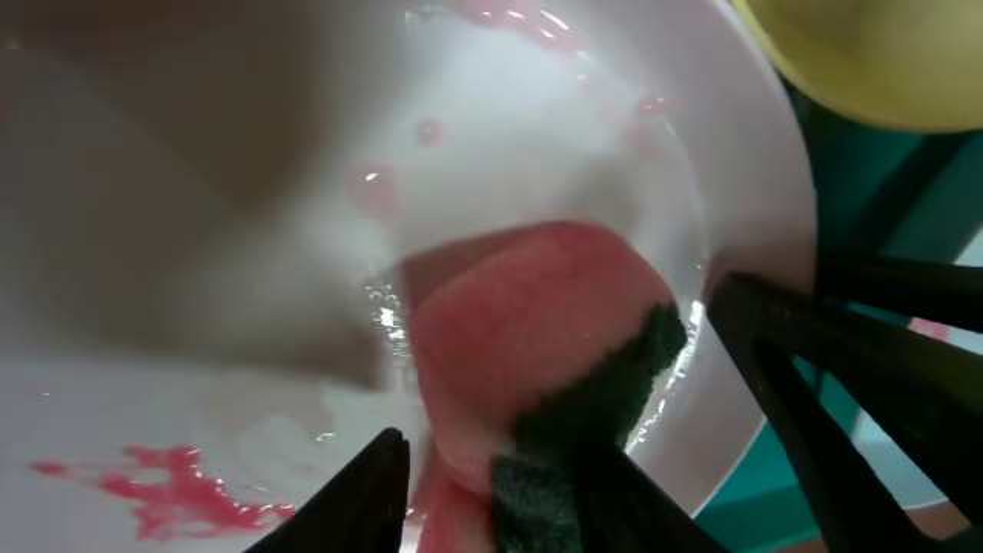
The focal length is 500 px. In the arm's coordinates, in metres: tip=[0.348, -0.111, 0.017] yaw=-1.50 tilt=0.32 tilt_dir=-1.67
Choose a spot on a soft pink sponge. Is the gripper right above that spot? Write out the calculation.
Soft pink sponge: at (522, 338)
Where the gripper would land: (488, 454)
Gap right in the image ≈ 0.007 m
Gap up in the image ≈ 0.024 m
Image right, in the arm's axes = (cos(yaw), sin(yaw)) = (cos(-1.50), sin(-1.50)) = (0.071, -0.997)
Image up, in the arm's axes = (-sin(yaw), cos(yaw)) = (0.997, 0.071)
Move = gap right × image right + gap up × image up = 0.007 × (0.071, -0.997) + 0.024 × (0.997, 0.071) = (0.024, -0.005) m
New position = tip + move = (0.348, -0.111) + (0.024, -0.005) = (0.372, -0.116) m
Distance to move = √(0.024² + (-0.005)²) = 0.025 m
Lined up (within 0.02 m)? 0.025 ≥ 0.02, so no
